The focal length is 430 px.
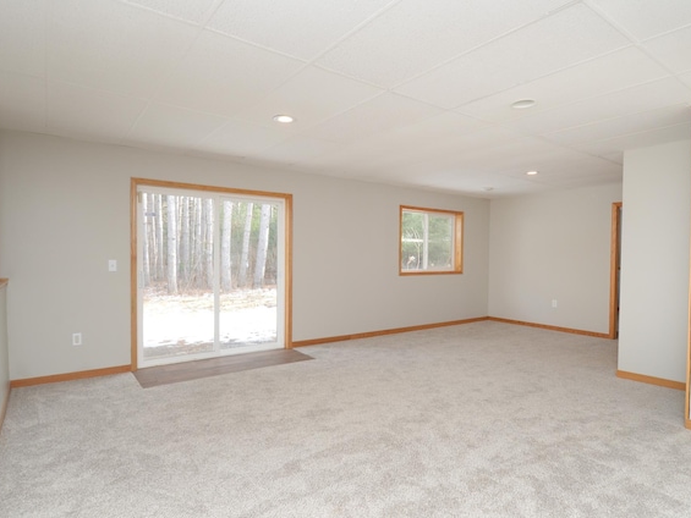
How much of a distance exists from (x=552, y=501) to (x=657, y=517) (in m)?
0.44

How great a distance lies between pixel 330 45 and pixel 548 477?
2532mm

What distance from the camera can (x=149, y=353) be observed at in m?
4.55

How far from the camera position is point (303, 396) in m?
3.56

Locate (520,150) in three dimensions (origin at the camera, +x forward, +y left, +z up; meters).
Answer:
(4.19, -1.72, 1.06)

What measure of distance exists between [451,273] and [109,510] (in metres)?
6.09

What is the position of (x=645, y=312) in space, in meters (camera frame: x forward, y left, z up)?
(4.03, -2.83, -0.50)

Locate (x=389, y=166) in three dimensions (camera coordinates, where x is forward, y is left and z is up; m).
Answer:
(5.04, -0.52, 1.09)

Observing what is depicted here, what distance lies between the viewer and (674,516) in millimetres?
1973

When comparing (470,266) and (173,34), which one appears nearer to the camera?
(173,34)

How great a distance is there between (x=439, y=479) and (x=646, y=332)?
299 centimetres

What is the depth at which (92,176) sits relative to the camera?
13.3 feet

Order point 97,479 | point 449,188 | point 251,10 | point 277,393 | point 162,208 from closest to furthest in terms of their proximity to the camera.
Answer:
point 251,10
point 97,479
point 277,393
point 162,208
point 449,188

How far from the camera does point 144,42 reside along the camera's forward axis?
2.11 m

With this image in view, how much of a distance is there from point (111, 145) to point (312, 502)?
3.77 meters

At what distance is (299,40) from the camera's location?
2.10 meters

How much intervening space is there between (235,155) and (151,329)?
2.08 meters

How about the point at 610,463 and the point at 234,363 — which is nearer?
the point at 610,463

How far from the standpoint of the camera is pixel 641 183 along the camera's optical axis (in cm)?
404

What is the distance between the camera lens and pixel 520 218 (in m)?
7.27

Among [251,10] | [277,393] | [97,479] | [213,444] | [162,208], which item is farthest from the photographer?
[162,208]

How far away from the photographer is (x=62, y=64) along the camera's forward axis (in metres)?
2.37
